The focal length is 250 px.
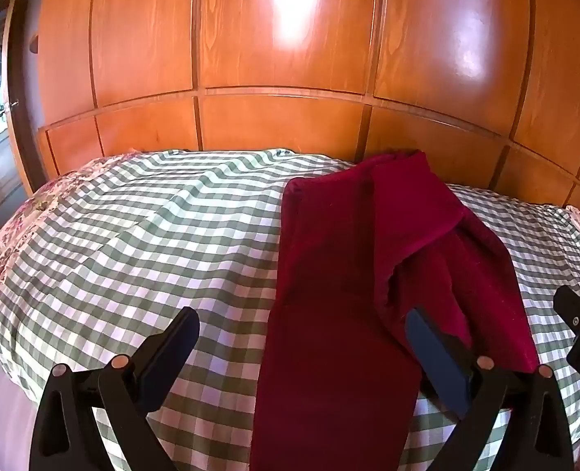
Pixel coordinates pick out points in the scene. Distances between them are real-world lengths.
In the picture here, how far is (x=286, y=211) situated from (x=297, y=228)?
48 millimetres

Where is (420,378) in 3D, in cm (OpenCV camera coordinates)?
(9.9, 11.0, 15.2)

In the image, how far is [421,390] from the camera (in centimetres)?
16.4

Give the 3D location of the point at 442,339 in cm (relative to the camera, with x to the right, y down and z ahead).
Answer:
(5.6, 3.8, 7.5)

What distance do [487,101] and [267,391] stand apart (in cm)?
68.7

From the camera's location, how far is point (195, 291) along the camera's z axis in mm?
247

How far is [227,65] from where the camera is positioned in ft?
1.41

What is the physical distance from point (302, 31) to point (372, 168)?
313mm

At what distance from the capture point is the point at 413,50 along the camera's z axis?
0.37m

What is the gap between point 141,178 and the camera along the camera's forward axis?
0.44 metres

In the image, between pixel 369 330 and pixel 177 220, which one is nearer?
pixel 369 330

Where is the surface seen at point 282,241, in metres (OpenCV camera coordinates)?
(-0.009, 0.007, 0.292)

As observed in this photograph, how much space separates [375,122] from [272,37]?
286 mm

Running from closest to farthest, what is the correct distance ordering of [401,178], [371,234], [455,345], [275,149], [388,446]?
[455,345] → [388,446] → [371,234] → [401,178] → [275,149]

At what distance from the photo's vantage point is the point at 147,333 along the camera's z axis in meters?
0.20

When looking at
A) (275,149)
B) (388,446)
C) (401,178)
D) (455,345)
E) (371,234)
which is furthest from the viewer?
(275,149)

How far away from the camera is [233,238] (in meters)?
0.31

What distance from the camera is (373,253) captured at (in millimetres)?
248

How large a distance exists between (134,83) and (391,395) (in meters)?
0.72

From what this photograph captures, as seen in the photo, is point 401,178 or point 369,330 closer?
point 369,330

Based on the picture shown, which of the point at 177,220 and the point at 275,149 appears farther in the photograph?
the point at 275,149

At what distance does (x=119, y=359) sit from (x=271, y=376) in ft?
0.40

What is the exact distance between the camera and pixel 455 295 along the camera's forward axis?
0.21 metres
